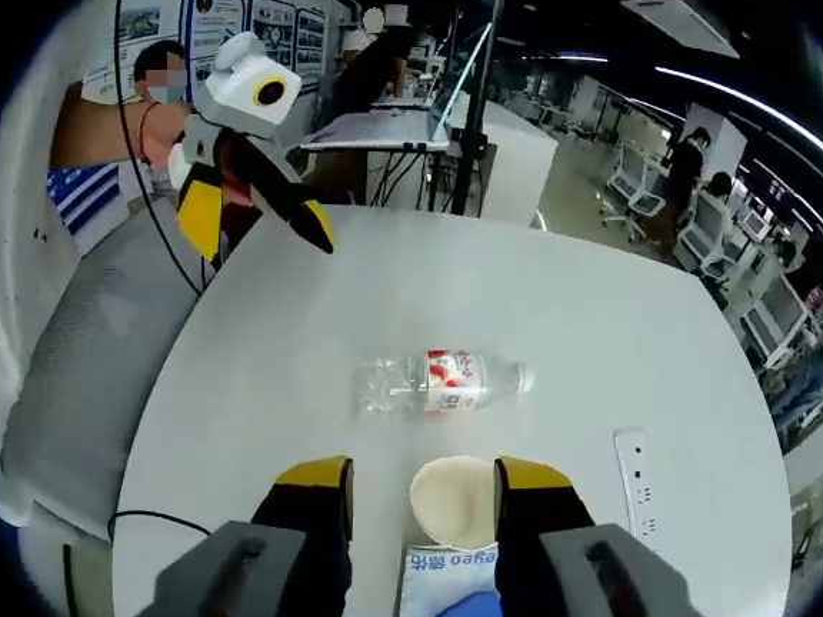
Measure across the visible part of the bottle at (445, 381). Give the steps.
Real size ≈ 5.6 cm
Endpoints: (445, 350), (445, 410)
Size in pixels = 410 - 350 = 60 px
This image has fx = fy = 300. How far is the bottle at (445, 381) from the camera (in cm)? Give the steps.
Depth = focal length × real size / size in pixels = 300 × 5.6 / 60 = 28.0 cm
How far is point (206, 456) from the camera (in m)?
0.227
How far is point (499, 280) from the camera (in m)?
0.448
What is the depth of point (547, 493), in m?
0.080
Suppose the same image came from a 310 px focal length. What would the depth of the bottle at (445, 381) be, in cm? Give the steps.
Depth = focal length × real size / size in pixels = 310 × 5.6 / 60 = 28.9 cm
